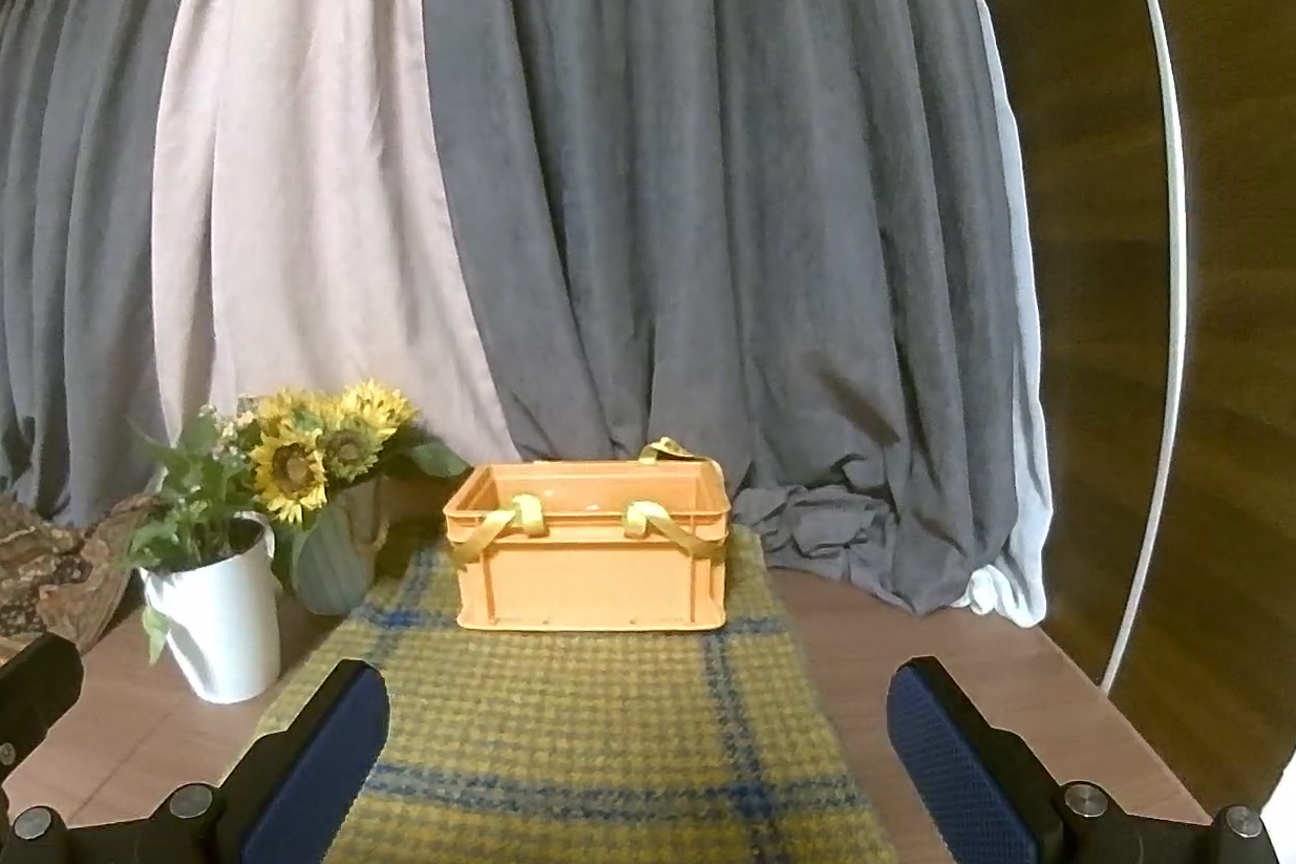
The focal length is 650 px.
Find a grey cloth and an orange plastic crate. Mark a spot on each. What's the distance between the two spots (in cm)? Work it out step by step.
Grey cloth: pixel (710, 93), depth ≈ 64.8 cm
Orange plastic crate: pixel (553, 544), depth ≈ 64.8 cm
Difference across the image ≈ 53.7 cm
Depth difference = 64.8 − 64.8 = 0.0 cm
Total distance = √(difference across the image² + depth difference²) = √(53.7² + 0.0²) = 53.7 cm
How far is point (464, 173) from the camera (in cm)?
72.8
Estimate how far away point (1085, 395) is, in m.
0.555
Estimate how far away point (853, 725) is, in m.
0.514
